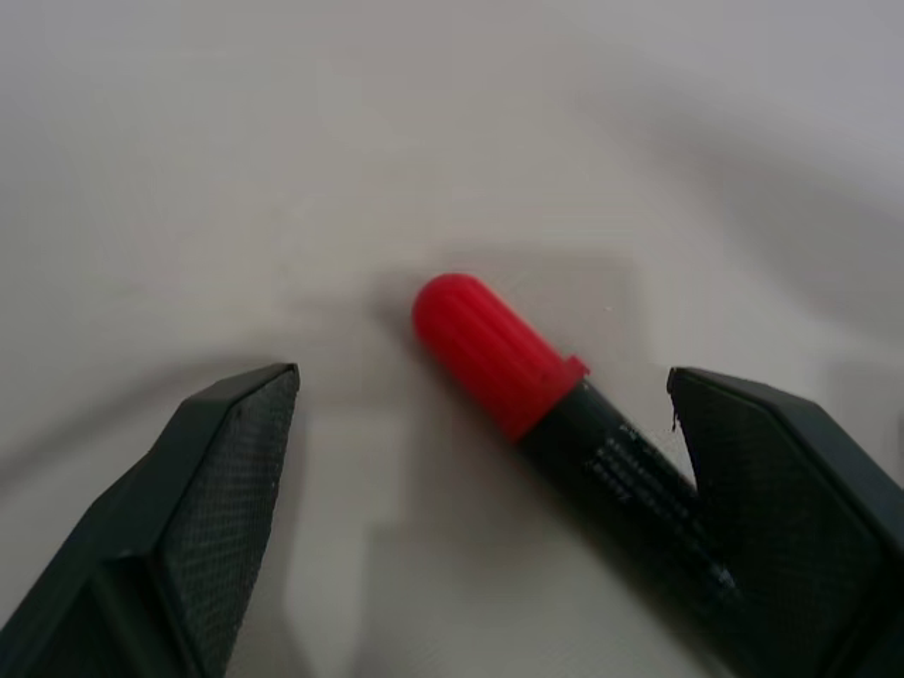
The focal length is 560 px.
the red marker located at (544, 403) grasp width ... 1.7 centimeters
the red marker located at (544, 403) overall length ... 7.5 centimeters
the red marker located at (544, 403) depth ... 9.5 centimeters
